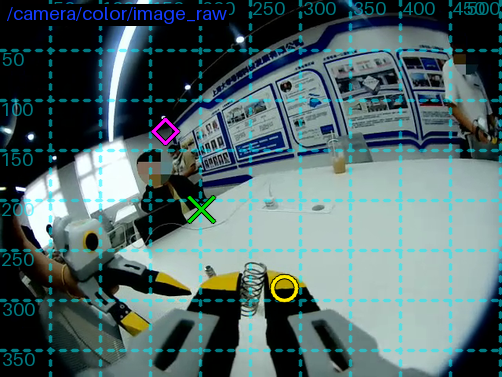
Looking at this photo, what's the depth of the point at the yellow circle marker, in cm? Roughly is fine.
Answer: 8 cm
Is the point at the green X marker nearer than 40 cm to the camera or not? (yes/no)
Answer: no
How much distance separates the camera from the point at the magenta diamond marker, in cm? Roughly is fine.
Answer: 436 cm
